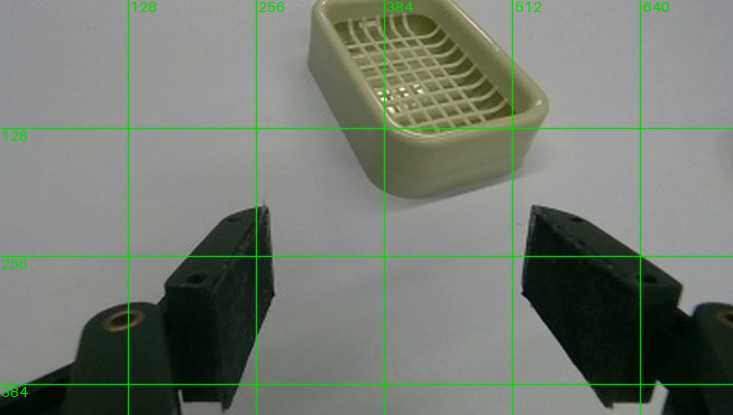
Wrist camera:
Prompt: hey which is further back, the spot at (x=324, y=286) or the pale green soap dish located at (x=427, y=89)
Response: The pale green soap dish located at (x=427, y=89)

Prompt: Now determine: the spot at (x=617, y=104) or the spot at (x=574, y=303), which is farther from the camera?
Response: The spot at (x=617, y=104)

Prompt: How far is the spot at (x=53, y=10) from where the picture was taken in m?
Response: Approximately 0.243 m

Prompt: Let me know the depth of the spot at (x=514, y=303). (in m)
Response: Approximately 0.162 m

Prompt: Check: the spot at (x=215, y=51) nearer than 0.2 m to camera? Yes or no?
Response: No

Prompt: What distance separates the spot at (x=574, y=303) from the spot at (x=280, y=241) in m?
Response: Approximately 0.113 m

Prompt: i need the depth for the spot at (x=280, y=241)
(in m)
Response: Approximately 0.167 m

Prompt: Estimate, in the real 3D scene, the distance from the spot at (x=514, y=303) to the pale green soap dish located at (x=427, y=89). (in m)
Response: Approximately 0.118 m

